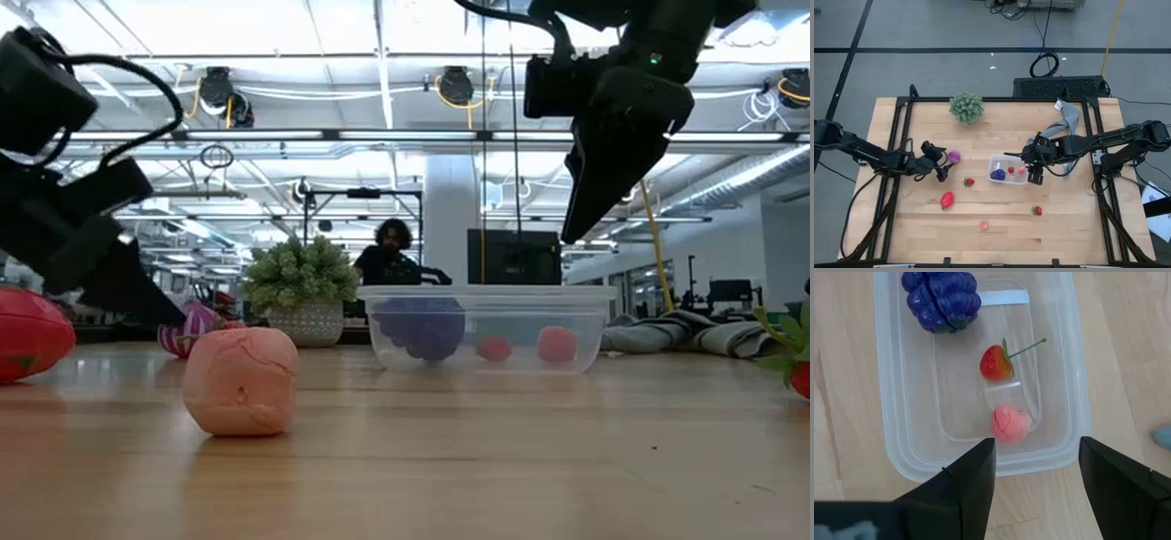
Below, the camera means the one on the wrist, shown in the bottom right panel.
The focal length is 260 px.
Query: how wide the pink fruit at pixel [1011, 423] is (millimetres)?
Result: about 27 mm
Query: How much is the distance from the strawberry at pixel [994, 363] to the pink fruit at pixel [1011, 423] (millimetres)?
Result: about 46 mm
